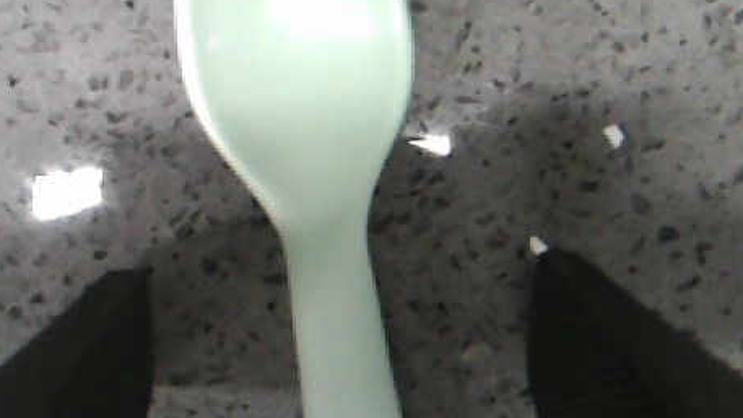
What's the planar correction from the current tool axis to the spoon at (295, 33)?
0.6 cm to the left and 4.1 cm up

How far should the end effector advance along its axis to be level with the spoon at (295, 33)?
0.8 cm

